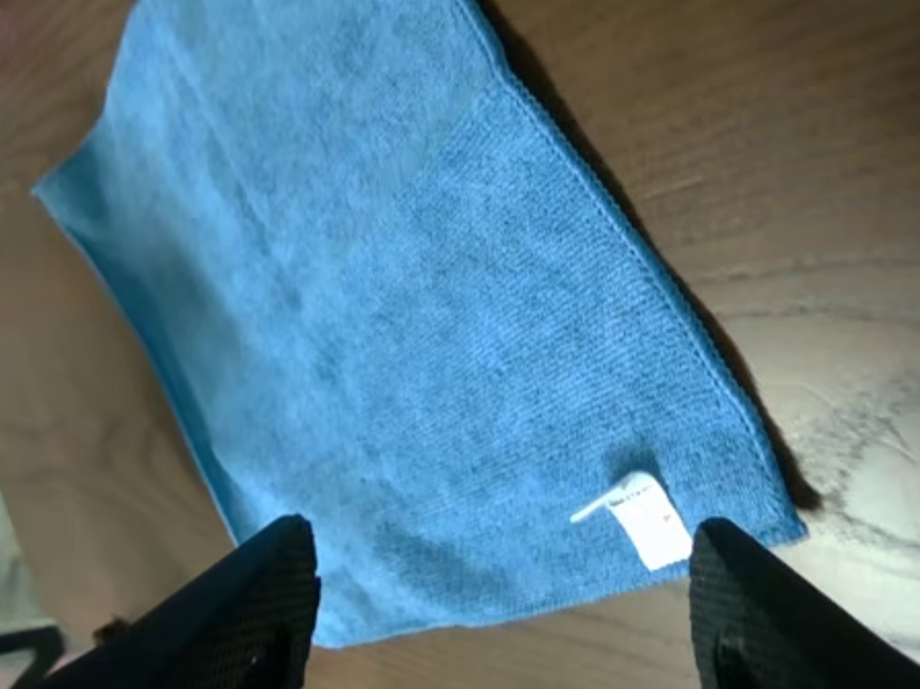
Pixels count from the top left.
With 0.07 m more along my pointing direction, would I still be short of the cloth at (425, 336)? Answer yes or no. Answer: yes
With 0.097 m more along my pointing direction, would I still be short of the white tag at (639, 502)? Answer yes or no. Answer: no
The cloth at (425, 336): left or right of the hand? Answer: left
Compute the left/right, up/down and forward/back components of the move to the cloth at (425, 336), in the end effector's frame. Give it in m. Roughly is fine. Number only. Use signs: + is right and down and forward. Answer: (-0.03, 0.03, 0.14)
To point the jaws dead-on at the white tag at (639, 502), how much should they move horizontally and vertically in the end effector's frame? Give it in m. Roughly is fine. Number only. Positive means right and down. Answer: (0.04, 0.05)
